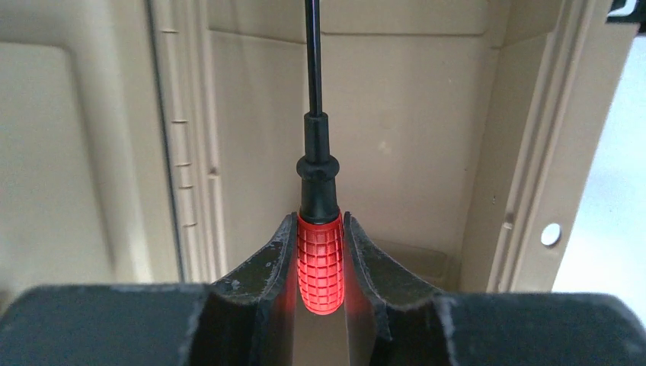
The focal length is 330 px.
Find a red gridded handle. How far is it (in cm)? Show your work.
Location: (320, 263)
Endpoints: (297, 264), (343, 263)
Size in pixels = √((343 − 297)² + (264 − 263)²) = 46 px
Real size ≈ 1.2 cm
Depth = focal length × real size ÷ size in pixels = 330 × 1.2 ÷ 46 = 8.6 cm
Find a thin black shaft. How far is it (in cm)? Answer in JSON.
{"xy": [313, 53], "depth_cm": 10.9}
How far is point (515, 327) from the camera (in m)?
0.031
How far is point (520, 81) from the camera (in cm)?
19.6
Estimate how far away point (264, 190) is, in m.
0.321
